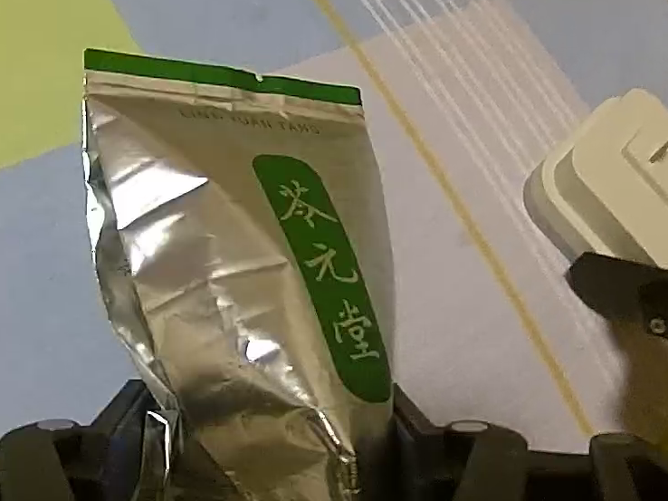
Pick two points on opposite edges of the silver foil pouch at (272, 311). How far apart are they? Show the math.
Real size ≈ 5.8 cm
Endpoints: (110, 320), (393, 306)
Size in pixels = sqrt((393 - 110)^2 + (320 - 306)^2) = 283 px
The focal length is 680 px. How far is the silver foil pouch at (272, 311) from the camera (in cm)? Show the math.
Depth = focal length * real size / size in pixels = 680 * 5.8 / 283 = 13.9 cm
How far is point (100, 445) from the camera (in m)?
0.101
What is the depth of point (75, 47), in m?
0.225
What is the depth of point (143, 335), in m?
0.128
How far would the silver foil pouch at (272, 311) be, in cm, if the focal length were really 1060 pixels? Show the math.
Depth = focal length * real size / size in pixels = 1060 * 5.8 / 283 = 21.7 cm
